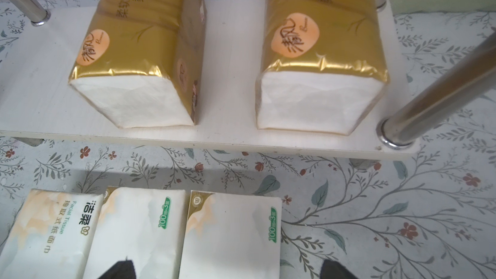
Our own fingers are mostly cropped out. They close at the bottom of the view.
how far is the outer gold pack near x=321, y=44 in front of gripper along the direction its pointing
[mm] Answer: 79 mm
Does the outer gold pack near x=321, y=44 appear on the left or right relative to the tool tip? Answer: Right
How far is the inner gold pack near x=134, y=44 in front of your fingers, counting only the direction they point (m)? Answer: 0.106 m
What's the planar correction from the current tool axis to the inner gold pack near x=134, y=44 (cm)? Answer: Left by 7.0 cm, up by 9.2 cm
